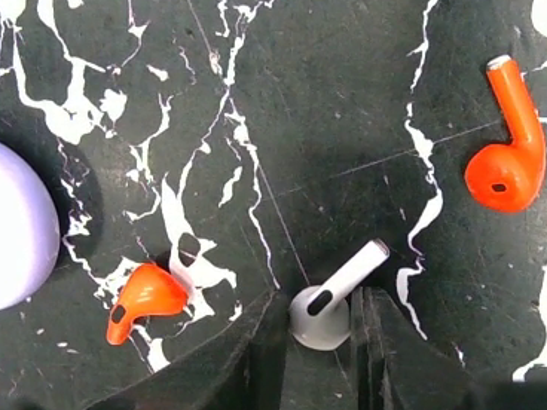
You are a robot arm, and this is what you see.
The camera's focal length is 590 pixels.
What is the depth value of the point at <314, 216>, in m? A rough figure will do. 0.15 m.
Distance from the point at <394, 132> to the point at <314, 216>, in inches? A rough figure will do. 1 in.
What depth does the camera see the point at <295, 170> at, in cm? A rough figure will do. 14 cm.
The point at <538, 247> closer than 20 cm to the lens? Yes.
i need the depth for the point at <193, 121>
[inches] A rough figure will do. 6 in.
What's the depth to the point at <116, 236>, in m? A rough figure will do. 0.17 m.
